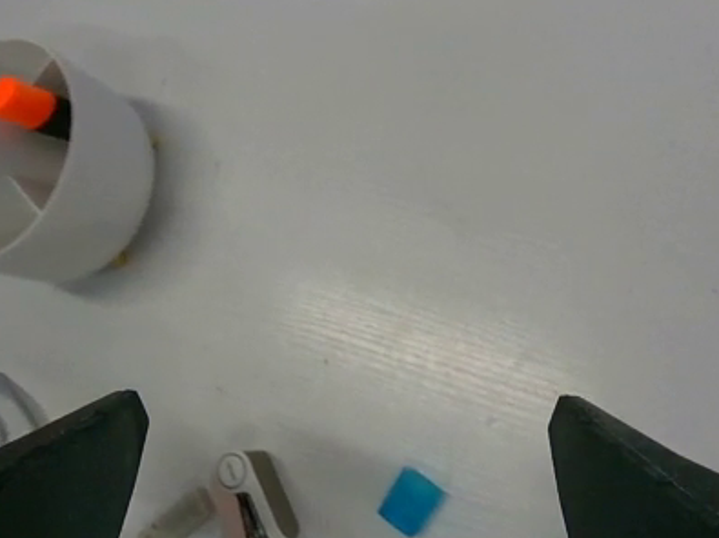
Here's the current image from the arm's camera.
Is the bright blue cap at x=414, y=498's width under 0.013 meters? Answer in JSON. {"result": false}
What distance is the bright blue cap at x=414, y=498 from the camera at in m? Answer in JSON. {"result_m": 0.392}
